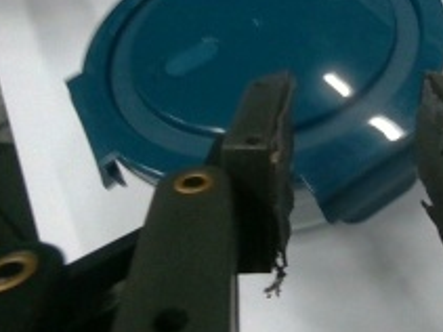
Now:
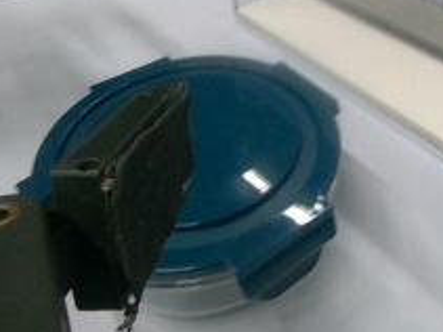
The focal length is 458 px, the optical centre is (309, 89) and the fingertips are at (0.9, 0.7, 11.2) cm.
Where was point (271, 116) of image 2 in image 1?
[359, 6]
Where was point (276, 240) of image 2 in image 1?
[362, 156]
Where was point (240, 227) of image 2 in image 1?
[319, 137]
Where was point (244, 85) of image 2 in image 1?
out of view
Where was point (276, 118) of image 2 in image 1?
[364, 8]
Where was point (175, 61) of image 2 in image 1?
out of view
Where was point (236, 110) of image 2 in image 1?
out of view
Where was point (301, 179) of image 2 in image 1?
[397, 79]
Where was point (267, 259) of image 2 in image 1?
[350, 181]
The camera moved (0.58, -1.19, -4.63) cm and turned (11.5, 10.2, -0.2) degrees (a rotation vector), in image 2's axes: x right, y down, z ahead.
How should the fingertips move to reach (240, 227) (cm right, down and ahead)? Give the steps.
Same point in image 1: (319, 137)
Lens distortion: small
With the camera's turn undone = (319, 137) rotated by (-11.5, -10.2, 0.2) degrees = (235, 235)
Parallax in y = 235 - 227 = 8 px, too small to triangulate
Estimated depth ≈ 18.5 cm
Right of the camera = (x - centre x) · depth / focal length = (240 - 309) · 18.5 / 458 = -2.8 cm
Down from the camera = (y - centre y) · depth / focal length = (227 - 89) · 18.5 / 458 = 5.6 cm
Offset = (right, down, depth) - fingertips = (-2.8, 5.6, 18.5) - (0.9, 0.7, 11.2) = (-3.7, 4.9, 7.3) cm
Between the fingers? no
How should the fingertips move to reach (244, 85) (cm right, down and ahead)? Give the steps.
Same point in image 1: out of view, so can't triangulate
Estimated depth ≈ 25.8 cm
Right of the camera = (x - centre x) · depth / focal length = (244 - 309) · 25.8 / 458 = -3.7 cm
Down from the camera = (y - centre y) · depth / focal length = (85 - 89) · 25.8 / 458 = -0.2 cm
Offset = (right, down, depth) - fingertips = (-3.7, -0.2, 25.8) - (0.9, 0.7, 11.2) = (-4.6, -0.9, 14.6) cm
Between the fingers? no
